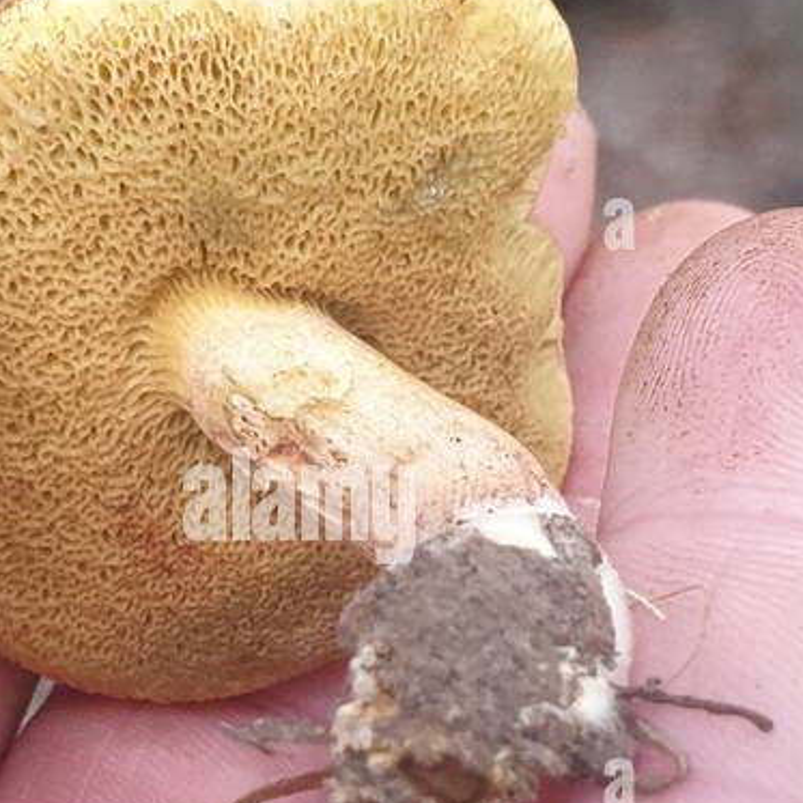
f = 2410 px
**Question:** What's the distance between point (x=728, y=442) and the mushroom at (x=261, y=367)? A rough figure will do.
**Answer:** Roughly 3 centimeters in a straight line.

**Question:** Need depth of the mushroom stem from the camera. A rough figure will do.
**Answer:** The depth is 15 centimeters.

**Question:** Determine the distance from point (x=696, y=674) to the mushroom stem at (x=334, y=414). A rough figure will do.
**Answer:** Close to 3 centimeters.

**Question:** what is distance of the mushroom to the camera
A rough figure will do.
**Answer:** Estimated at 15 centimeters.

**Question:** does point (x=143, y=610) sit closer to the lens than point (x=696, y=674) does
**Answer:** No.

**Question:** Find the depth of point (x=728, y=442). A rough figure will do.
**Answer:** It's roughly 15 centimeters from the lens.

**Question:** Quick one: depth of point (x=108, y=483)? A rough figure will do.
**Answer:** Roughly 16 centimeters from the viewpoint.

